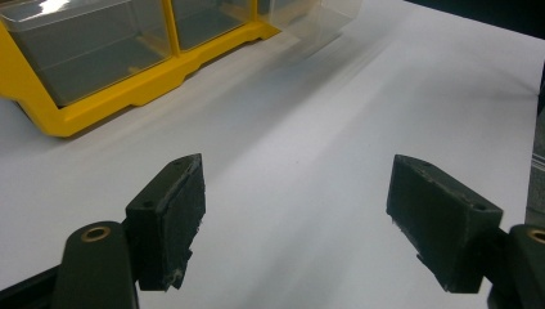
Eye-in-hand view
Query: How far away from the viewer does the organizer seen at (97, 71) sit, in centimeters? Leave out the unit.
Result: 23.4
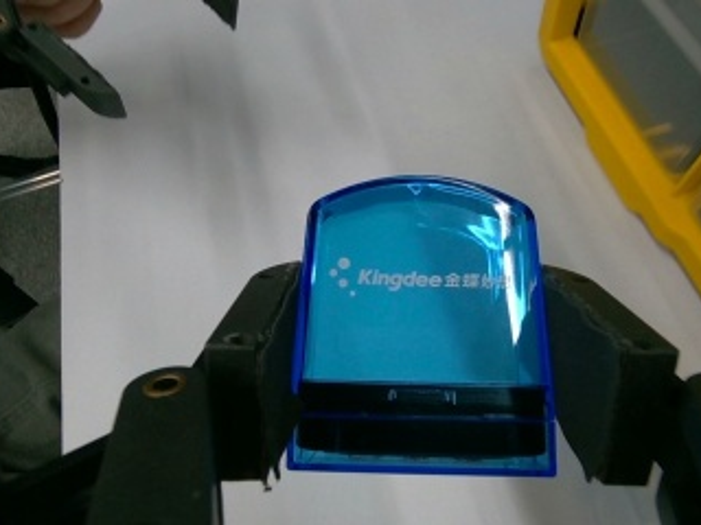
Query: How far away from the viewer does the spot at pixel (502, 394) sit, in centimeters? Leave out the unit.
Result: 7.8
